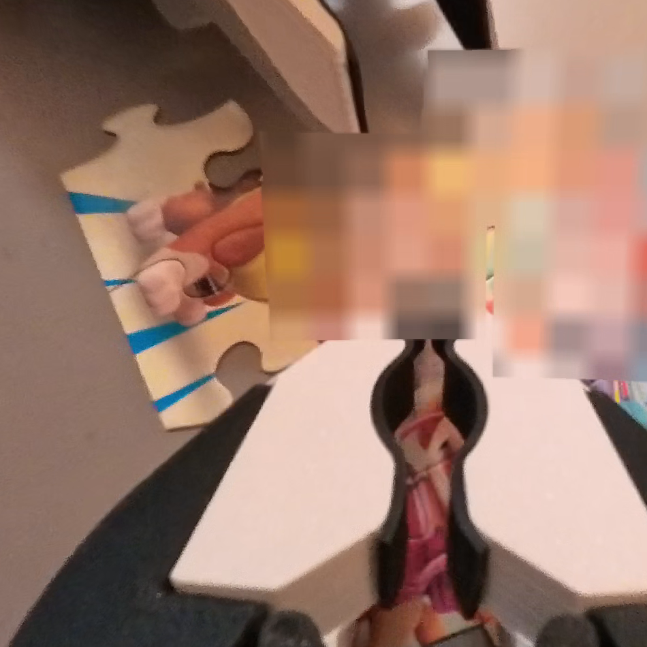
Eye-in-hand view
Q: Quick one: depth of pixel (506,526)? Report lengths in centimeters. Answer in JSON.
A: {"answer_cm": 6.7}
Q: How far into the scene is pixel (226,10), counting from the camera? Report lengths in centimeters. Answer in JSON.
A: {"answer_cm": 11.7}
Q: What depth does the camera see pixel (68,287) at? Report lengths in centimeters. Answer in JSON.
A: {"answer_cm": 18.5}
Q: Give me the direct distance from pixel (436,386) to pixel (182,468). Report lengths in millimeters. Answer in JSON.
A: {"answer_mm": 91}
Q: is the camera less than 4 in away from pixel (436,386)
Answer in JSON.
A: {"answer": false}
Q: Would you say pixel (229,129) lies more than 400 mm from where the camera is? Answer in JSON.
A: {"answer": false}
